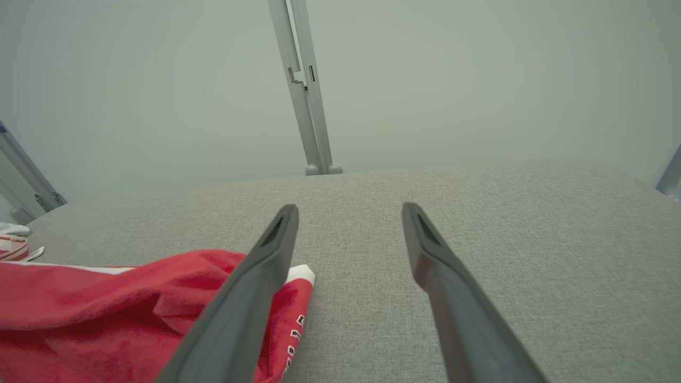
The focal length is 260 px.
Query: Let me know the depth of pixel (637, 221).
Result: 263 millimeters
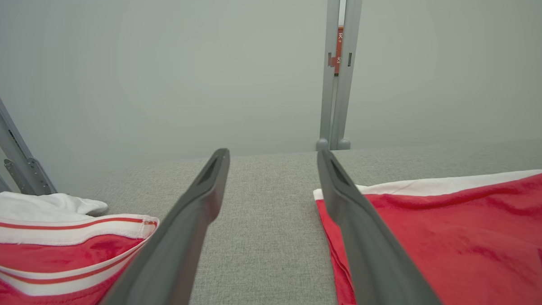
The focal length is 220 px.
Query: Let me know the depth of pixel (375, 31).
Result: 543 millimeters
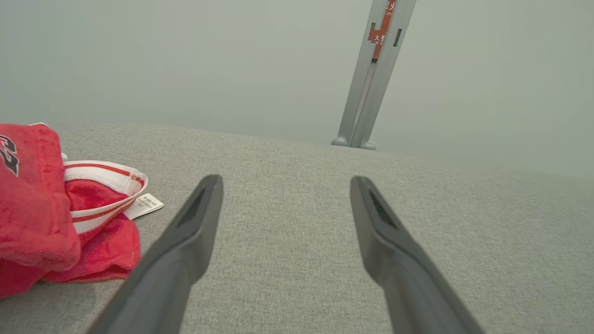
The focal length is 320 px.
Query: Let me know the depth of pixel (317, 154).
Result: 414 millimeters
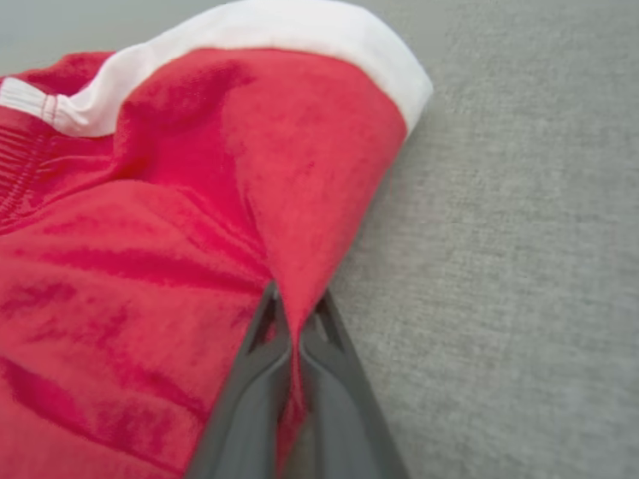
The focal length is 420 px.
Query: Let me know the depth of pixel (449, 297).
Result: 105 millimeters
